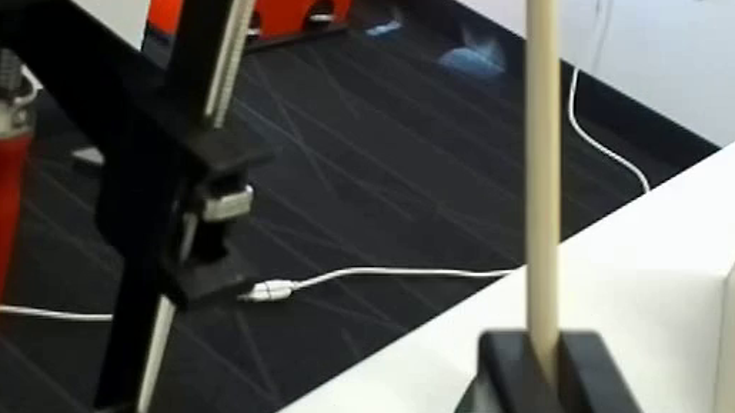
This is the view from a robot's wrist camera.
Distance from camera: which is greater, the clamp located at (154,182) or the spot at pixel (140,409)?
the spot at pixel (140,409)

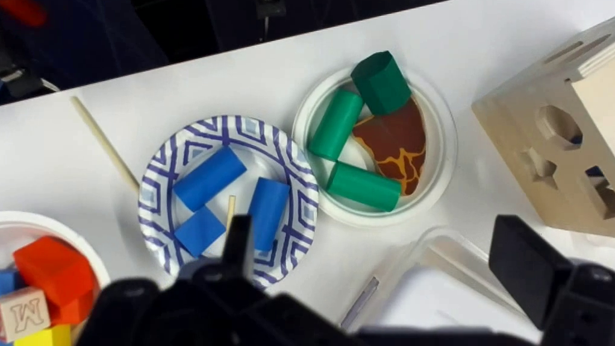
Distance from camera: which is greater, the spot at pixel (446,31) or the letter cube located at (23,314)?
the spot at pixel (446,31)

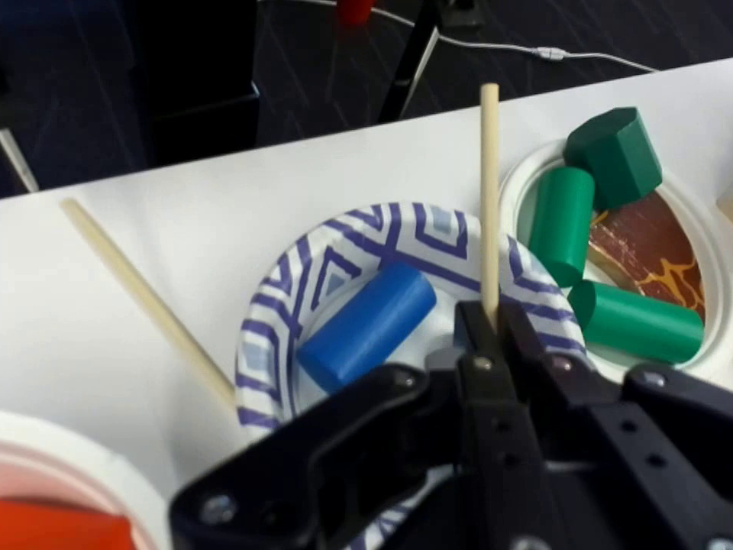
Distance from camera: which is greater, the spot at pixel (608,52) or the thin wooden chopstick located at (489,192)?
the spot at pixel (608,52)

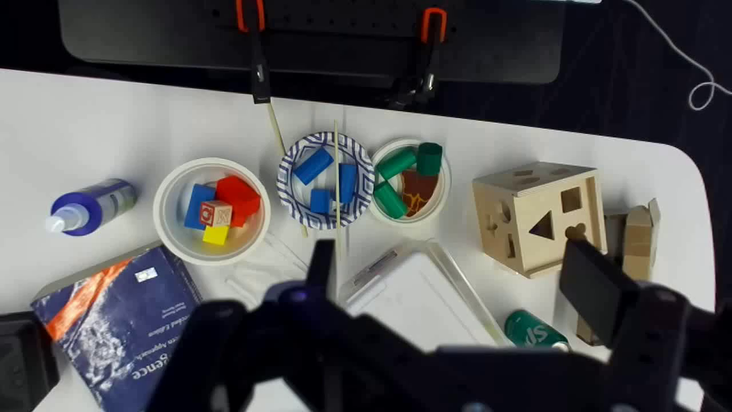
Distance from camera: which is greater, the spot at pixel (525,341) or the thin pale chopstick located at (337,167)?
the spot at pixel (525,341)

